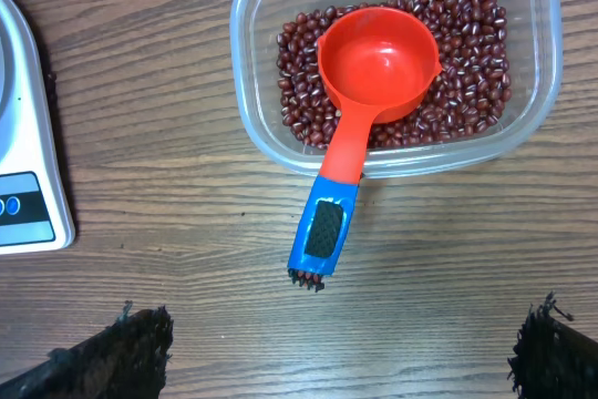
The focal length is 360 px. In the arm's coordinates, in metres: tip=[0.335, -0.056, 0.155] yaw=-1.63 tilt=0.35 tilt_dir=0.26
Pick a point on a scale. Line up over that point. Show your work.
Scale: pixel (34, 222)
Spot straight below the gripper: (375, 225)
Error right in the image ≈ -0.261 m
Error up in the image ≈ -0.003 m
Image right, in the arm's axes = (cos(yaw), sin(yaw)) = (cos(-1.63), sin(-1.63)) = (-0.059, -0.998)
Image up, in the arm's axes = (-sin(yaw), cos(yaw)) = (0.998, -0.059)
Move = error right × image right + error up × image up = -0.261 × (-0.059, -0.998) + (-0.003) × (0.998, -0.059) = (0.012, 0.261) m
New position = tip + move = (0.335, -0.056) + (0.012, 0.261) = (0.347, 0.205) m
Length of the move = √(0.012² + 0.261²) = 0.261 m
Lined up before moving (within 0.02 m)? 0.261 ≥ 0.02, so no
